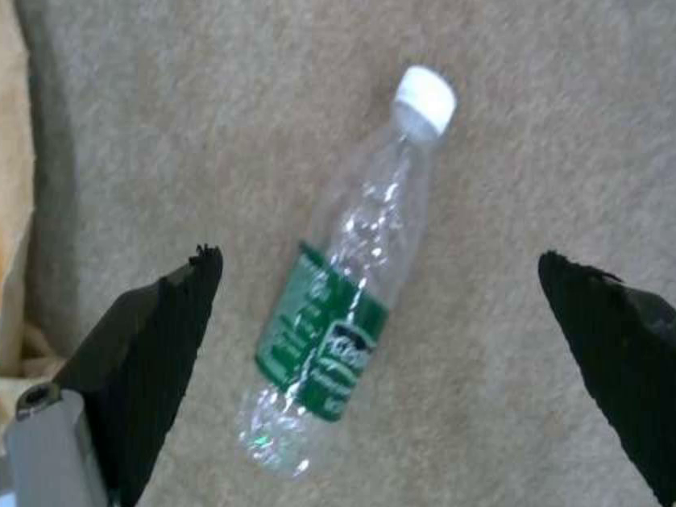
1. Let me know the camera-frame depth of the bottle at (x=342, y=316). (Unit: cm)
19.4 cm
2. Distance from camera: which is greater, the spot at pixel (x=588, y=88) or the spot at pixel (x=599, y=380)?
The spot at pixel (x=588, y=88)
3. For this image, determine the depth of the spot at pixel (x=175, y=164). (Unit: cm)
24.2 cm
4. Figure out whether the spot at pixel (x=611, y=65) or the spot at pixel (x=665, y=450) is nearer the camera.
The spot at pixel (x=665, y=450)
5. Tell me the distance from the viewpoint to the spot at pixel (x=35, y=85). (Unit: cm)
23.4 cm
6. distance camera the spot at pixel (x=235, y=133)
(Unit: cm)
24.1 cm
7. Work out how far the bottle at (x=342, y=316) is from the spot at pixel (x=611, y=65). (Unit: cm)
21.0 cm
